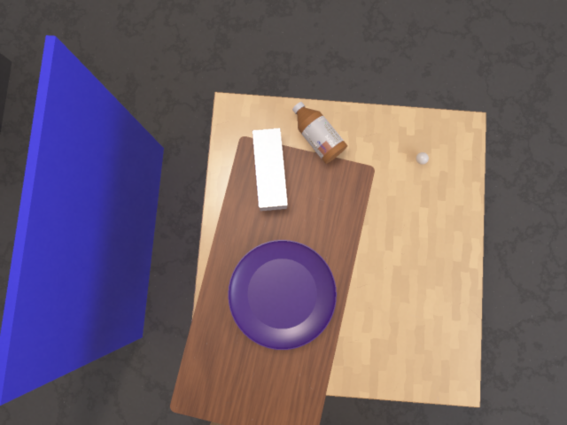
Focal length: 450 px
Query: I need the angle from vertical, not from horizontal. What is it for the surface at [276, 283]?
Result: 90°
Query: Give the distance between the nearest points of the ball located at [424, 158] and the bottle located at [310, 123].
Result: 17.3 centimeters
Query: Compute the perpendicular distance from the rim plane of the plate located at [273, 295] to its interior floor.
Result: 2.2 centimeters
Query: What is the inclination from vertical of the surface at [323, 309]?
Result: 68°
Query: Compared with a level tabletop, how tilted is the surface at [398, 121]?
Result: 0°
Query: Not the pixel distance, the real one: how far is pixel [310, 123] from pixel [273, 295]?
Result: 41.7 centimeters
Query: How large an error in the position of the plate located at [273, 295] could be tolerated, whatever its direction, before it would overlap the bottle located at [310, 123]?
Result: 20.1 centimeters
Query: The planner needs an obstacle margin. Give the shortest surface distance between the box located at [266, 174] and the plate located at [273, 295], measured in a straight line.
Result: 7.6 centimeters
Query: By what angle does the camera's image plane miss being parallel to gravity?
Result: 83°
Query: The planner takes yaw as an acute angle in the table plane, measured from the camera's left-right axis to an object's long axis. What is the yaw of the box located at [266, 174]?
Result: 85°
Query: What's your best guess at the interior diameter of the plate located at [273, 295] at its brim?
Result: 24.9 centimeters
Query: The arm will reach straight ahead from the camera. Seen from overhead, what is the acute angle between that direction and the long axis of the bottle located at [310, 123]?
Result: 39°
